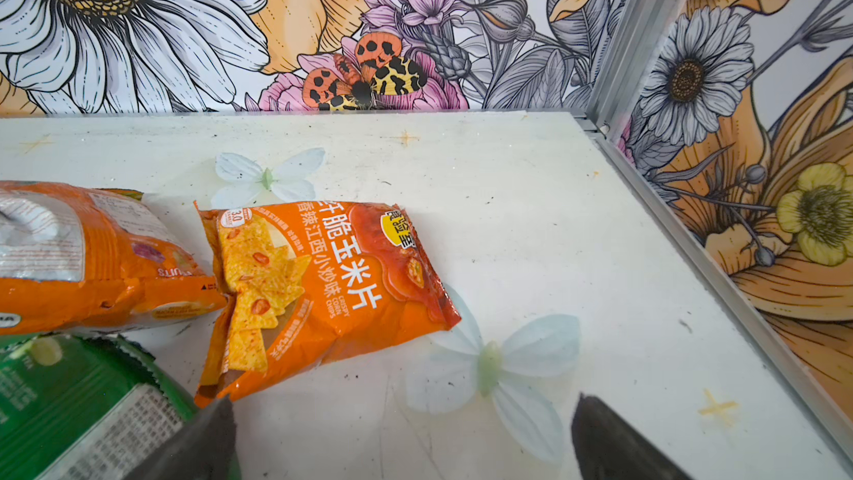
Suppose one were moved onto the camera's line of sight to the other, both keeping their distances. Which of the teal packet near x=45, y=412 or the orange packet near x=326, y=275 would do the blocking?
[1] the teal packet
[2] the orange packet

[1] the teal packet

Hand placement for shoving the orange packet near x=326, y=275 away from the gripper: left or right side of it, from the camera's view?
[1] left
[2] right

[2] right

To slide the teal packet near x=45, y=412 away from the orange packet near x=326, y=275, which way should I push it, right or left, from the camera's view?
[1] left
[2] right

[1] left

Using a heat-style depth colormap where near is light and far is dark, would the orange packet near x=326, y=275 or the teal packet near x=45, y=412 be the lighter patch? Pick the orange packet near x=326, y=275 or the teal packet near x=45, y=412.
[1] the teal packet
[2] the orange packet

[1] the teal packet

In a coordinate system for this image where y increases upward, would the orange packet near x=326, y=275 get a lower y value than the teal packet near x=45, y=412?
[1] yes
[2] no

[2] no

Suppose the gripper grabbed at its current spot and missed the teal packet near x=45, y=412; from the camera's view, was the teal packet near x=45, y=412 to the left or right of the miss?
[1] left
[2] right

[1] left

